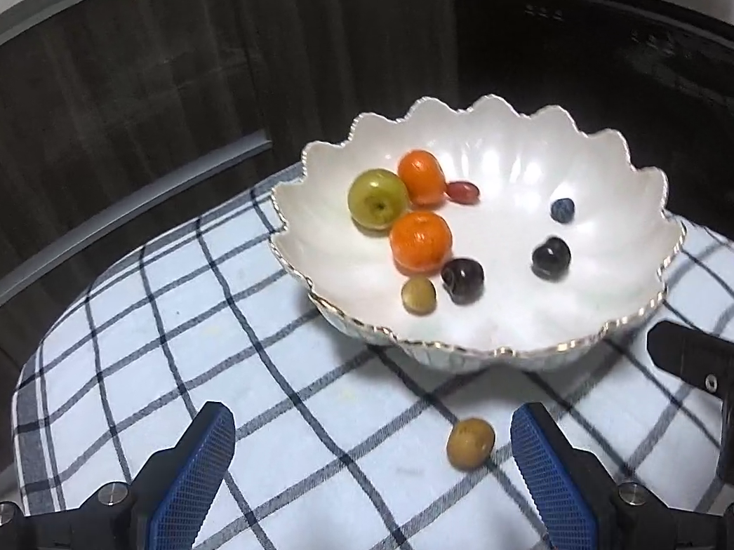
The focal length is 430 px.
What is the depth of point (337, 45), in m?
0.634
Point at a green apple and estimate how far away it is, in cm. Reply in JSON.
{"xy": [379, 197], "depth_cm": 31.5}
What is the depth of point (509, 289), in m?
0.285
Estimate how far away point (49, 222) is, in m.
0.498
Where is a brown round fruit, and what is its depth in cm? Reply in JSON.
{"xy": [473, 438], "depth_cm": 20.1}
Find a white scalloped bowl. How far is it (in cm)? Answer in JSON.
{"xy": [523, 163], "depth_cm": 35.8}
